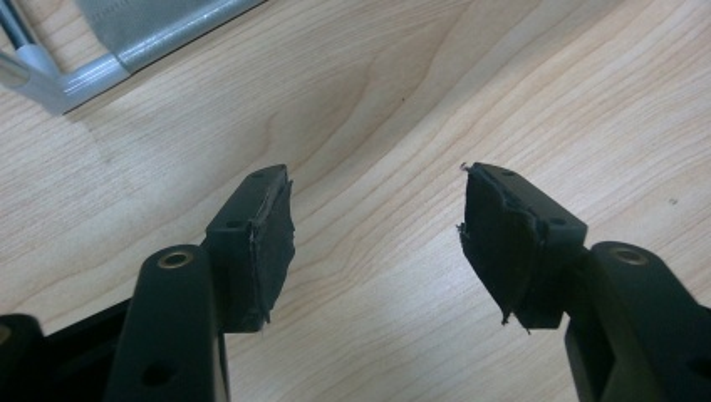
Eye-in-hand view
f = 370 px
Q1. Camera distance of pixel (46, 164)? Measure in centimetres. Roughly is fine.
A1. 16 centimetres

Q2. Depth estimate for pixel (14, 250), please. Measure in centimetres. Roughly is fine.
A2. 15 centimetres

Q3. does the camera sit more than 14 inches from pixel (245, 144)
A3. no

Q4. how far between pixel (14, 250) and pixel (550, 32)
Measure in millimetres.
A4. 261 millimetres

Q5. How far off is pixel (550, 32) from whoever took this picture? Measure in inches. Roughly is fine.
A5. 7 inches

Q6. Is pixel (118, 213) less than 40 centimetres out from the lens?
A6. yes

